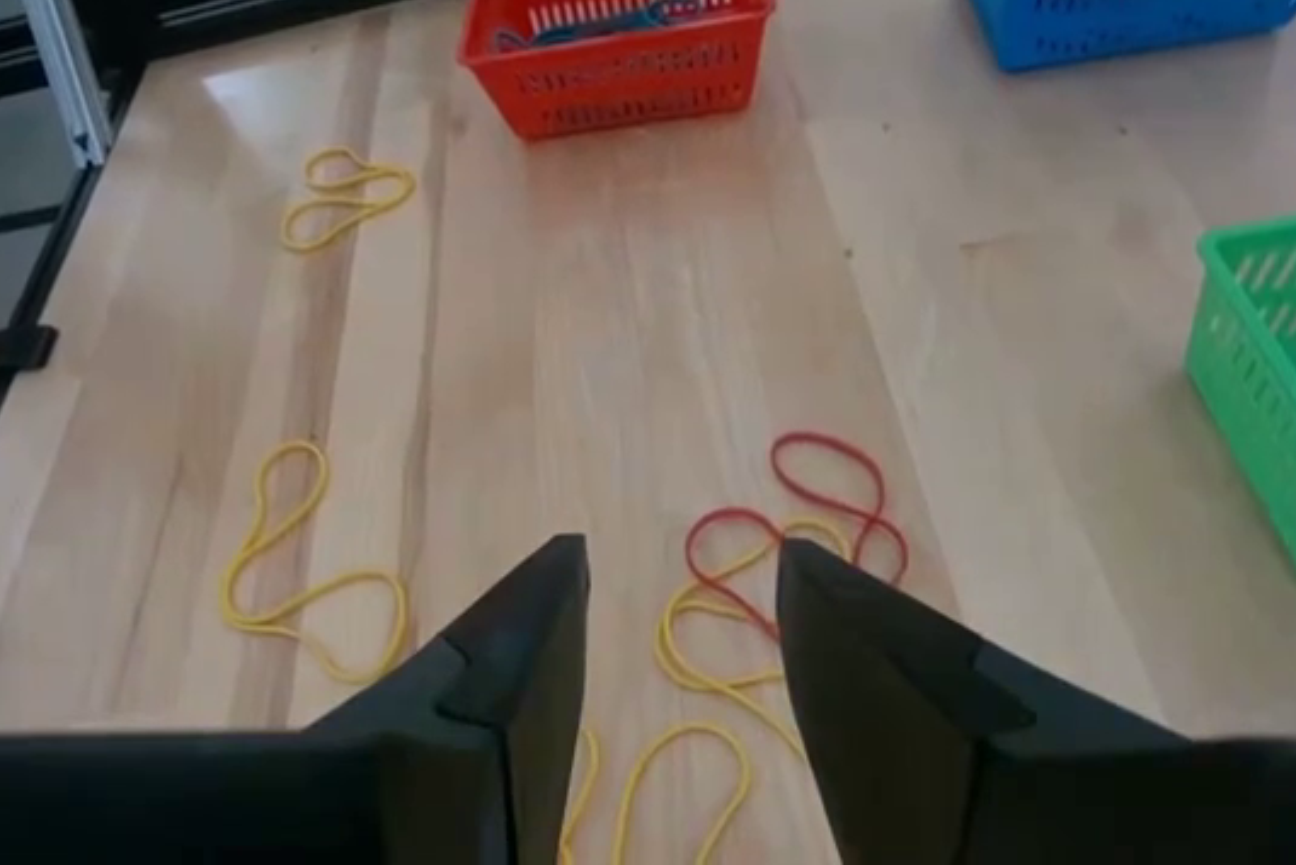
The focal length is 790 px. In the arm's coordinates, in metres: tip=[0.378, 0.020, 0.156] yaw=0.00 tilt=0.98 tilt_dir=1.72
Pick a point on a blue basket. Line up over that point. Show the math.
Blue basket: at (1050, 27)
Going straight down, the gripper lands at: (766, 787)
Offset right in the image ≈ 0.165 m
Offset up in the image ≈ 0.309 m
Image right, in the arm's axes = (cos(yaw), sin(yaw)) = (cos(0.00), sin(0.00)) = (1.000, 0.000)
Image up, in the arm's axes = (-sin(yaw), cos(yaw)) = (0.000, 1.000)
Move = offset right × image right + offset up × image up = 0.165 × (1.000, 0.000) + 0.309 × (0.000, 1.000) = (0.165, 0.309) m
Goal = tip + move = (0.378, 0.020) + (0.165, 0.309) = (0.543, 0.329) m
Length of the move = √(0.165² + 0.309²) = 0.350 m
Lined up to begin with (within 0.02 m)? 0.350 ≥ 0.02, so no
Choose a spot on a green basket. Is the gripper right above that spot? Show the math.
Green basket: at (1265, 333)
Going straight down, the gripper lands at: (766, 787)
Offset right in the image ≈ 0.158 m
Offset up in the image ≈ 0.106 m
Image right, in the arm's axes = (cos(yaw), sin(yaw)) = (cos(0.00), sin(0.00)) = (1.000, 0.000)
Image up, in the arm's axes = (-sin(yaw), cos(yaw)) = (0.000, 1.000)
Move = offset right × image right + offset up × image up = 0.158 × (1.000, 0.000) + 0.106 × (0.000, 1.000) = (0.158, 0.106) m
Goal = tip + move = (0.378, 0.020) + (0.158, 0.106) = (0.536, 0.126) m
Length of the move = √(0.158² + 0.106²) = 0.190 m
Lined up (within 0.02 m)? 0.190 ≥ 0.02, so no
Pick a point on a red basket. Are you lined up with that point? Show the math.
Red basket: at (623, 78)
Going straight down, the gripper lands at: (766, 787)
Offset right in the image ≈ -0.032 m
Offset up in the image ≈ 0.313 m
Image right, in the arm's axes = (cos(yaw), sin(yaw)) = (cos(0.00), sin(0.00)) = (1.000, 0.000)
Image up, in the arm's axes = (-sin(yaw), cos(yaw)) = (0.000, 1.000)
Move = offset right × image right + offset up × image up = -0.032 × (1.000, 0.000) + 0.313 × (0.000, 1.000) = (-0.032, 0.313) m
Goal = tip + move = (0.378, 0.020) + (-0.032, 0.313) = (0.346, 0.333) m
Length of the move = √((-0.032)² + 0.313²) = 0.315 m
Lined up (within 0.02 m)? 0.315 ≥ 0.02, so no
